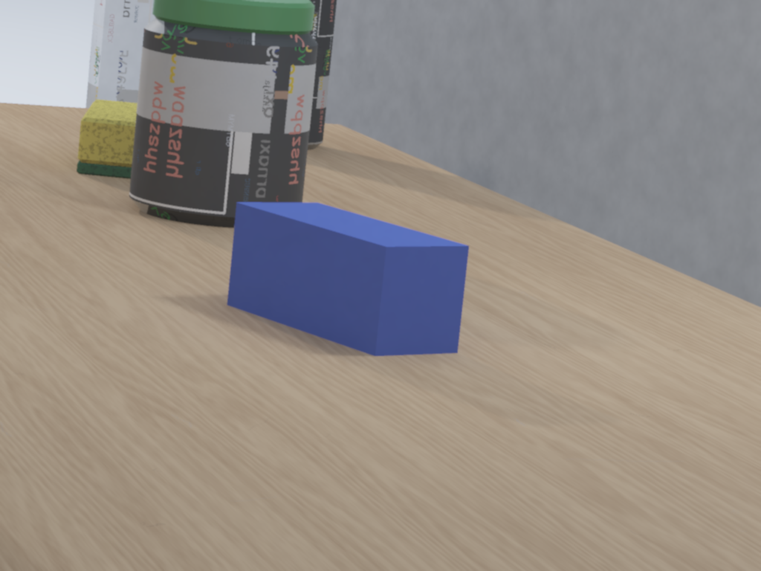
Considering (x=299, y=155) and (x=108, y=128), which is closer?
(x=299, y=155)

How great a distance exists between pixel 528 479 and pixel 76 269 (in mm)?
360

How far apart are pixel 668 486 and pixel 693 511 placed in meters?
0.032

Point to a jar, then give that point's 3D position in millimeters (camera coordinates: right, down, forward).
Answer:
[222,108], at (-74, -83, 1388)

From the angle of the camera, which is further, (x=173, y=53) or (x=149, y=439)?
(x=173, y=53)

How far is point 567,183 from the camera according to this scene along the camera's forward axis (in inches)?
209.43

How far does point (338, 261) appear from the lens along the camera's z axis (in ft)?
3.716

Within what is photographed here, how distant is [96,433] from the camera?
936 millimetres

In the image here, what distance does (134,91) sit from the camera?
10.308ft

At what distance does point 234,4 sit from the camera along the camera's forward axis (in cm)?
138.4

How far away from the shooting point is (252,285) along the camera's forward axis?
1.179m

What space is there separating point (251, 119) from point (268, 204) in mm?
206

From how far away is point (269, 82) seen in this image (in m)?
1.392

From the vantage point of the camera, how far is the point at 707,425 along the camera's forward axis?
1049mm

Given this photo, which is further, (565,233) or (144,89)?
(565,233)

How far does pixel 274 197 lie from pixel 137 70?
175.5 cm

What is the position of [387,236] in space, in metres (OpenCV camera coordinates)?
(0.003, -0.019, 1.137)

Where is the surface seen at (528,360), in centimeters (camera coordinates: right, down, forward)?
(5.7, 2.9, 114.0)
